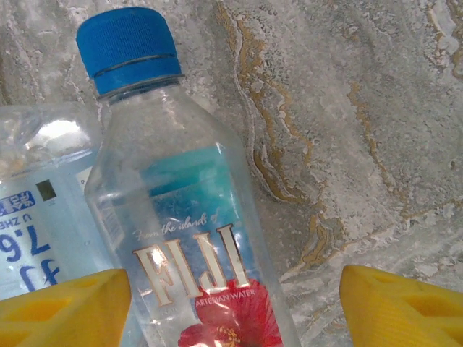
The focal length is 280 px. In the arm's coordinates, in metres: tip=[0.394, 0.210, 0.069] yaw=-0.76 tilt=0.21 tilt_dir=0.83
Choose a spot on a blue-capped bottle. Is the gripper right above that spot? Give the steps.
Blue-capped bottle: pixel (188, 238)
Going straight down, the gripper lands at: (235, 280)
Gap right in the picture ≈ -0.014 m
Gap up in the picture ≈ 0.017 m
Picture right, in the arm's axes = (cos(yaw), sin(yaw)) = (cos(-0.76), sin(-0.76)) = (0.725, -0.689)
Picture up, in the arm's axes = (-sin(yaw), cos(yaw)) = (0.689, 0.725)
Move = gap right · picture right + gap up · picture up = -0.014 · (0.725, -0.689) + 0.017 · (0.689, 0.725) = (0.002, 0.022) m
New position = tip + move = (0.394, 0.210) + (0.002, 0.022) = (0.396, 0.232) m
Length of the move = √(0.002² + 0.022²) = 0.022 m
Lined up (within 0.02 m)? 0.022 ≥ 0.02, so no
